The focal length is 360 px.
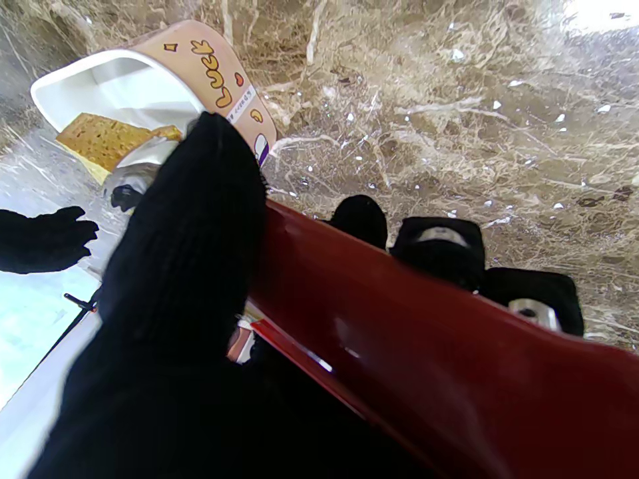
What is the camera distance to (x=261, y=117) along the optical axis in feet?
0.806

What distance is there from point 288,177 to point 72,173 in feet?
1.099

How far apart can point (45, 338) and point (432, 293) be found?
3102 millimetres

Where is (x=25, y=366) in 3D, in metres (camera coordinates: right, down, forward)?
(-2.046, 0.886, 2.441)

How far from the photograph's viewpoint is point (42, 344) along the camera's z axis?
7.965ft

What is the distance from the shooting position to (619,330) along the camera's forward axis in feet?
1.001

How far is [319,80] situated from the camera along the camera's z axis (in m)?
0.217

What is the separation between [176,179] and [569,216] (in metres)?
0.242

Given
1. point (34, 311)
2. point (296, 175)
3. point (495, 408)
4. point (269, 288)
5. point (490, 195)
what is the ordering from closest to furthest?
point (495, 408) → point (269, 288) → point (490, 195) → point (296, 175) → point (34, 311)

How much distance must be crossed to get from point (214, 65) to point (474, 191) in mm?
180

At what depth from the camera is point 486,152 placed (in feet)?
0.697

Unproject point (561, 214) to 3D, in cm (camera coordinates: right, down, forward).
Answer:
(15.0, -1.5, 22.9)

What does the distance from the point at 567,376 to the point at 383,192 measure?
8.64 inches

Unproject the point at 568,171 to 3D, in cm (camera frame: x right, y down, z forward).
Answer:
(13.7, -3.8, 20.3)

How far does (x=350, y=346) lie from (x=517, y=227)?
22.1 centimetres

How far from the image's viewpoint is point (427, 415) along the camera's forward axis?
0.217 feet

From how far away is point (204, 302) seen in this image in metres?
0.063

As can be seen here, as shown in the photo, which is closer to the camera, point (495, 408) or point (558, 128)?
point (495, 408)

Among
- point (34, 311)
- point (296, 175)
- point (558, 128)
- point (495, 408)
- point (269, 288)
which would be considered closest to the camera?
point (495, 408)

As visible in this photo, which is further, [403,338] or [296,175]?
[296,175]

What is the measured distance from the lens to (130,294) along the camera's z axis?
0.060 m

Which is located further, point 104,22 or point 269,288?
point 104,22

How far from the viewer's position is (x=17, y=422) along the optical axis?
0.922 m
